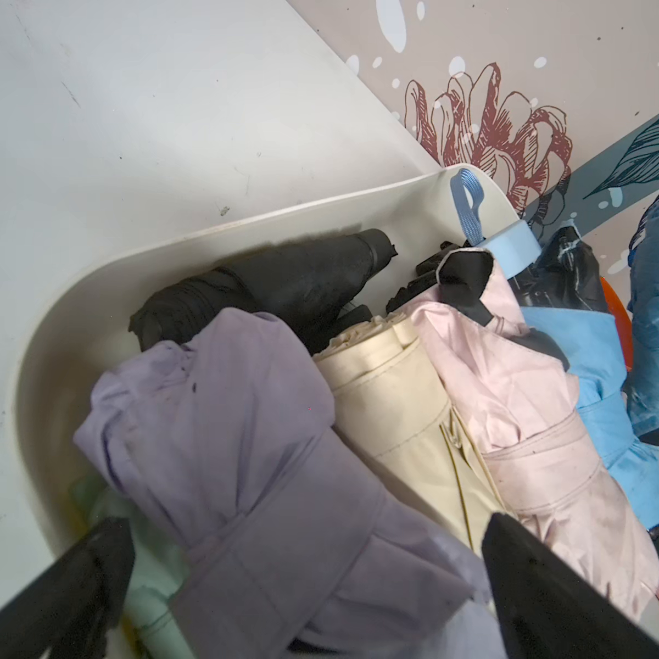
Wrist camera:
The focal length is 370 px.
Aligning with the green cloth seen at x=159, y=568. Lateral correction? Vertical correction? Report lengths in inches. 1.9 in left / 1.3 in down.
How far ahead of your fingertips is the green cloth seen at x=159, y=568, counting only the way the gripper faces? Report lengths in inches. Approximately 0.4 in.
